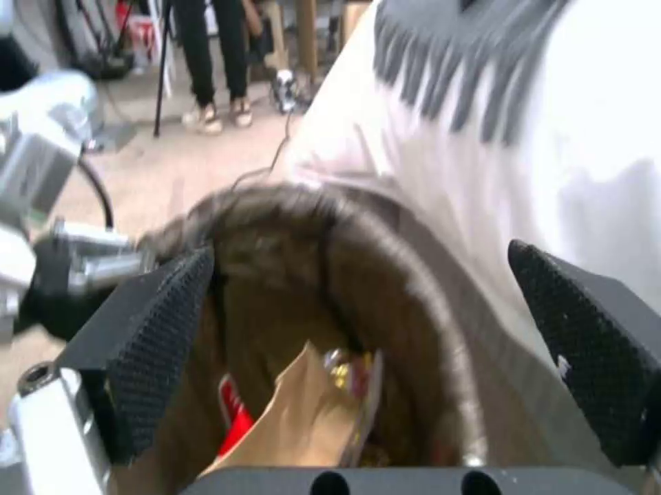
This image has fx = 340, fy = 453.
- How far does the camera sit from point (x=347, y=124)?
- 29.7 in
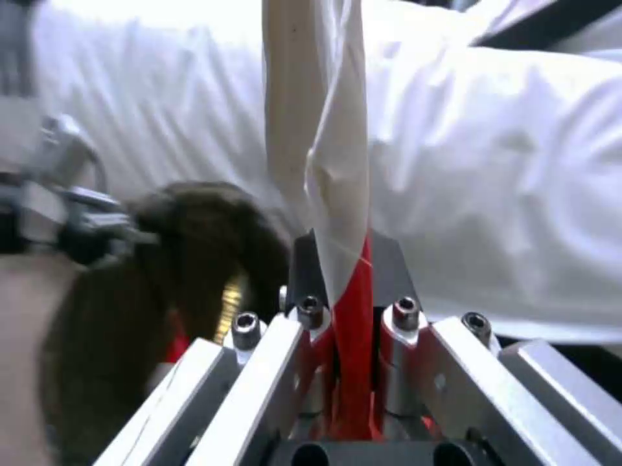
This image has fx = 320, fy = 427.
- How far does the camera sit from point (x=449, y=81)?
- 12.5 in
